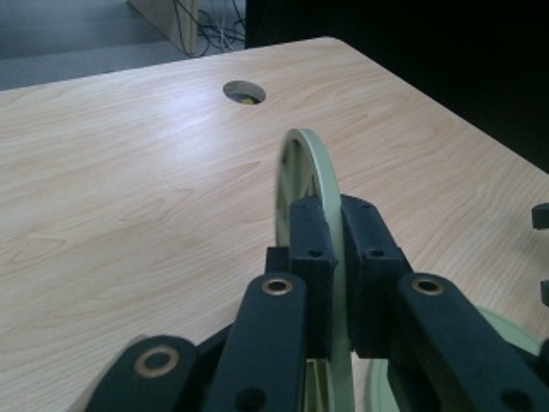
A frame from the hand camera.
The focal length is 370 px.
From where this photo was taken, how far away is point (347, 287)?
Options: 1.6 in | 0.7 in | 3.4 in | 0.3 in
3.4 in
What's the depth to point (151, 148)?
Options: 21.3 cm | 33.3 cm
33.3 cm
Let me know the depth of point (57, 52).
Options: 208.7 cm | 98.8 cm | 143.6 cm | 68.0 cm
143.6 cm
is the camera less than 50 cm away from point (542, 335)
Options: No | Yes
Yes
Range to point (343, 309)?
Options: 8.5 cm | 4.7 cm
8.5 cm
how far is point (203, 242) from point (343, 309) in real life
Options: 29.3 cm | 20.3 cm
20.3 cm
